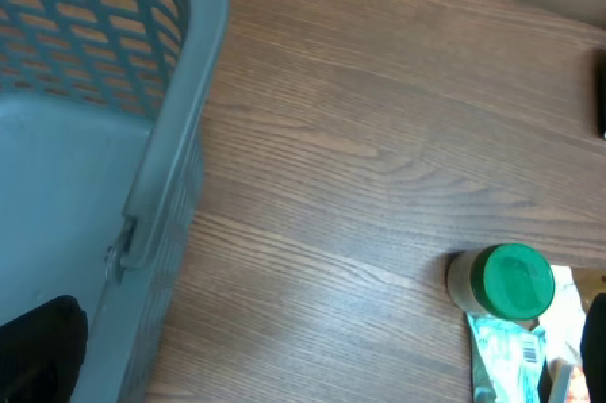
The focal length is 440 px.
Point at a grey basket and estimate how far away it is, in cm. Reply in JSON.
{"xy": [49, 72], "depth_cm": 37.5}
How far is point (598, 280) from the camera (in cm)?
46.5
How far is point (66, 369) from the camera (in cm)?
8.6
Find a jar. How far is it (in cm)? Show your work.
Location: (499, 275)
Edges: (448, 281), (553, 281)
Apparent size = 553 - 448 = 105 px
True size ≈ 9.6 cm
Depth = focal length · true size / apparent size = 440 · 9.6 / 105 = 40.2 cm
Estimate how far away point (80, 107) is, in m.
0.427
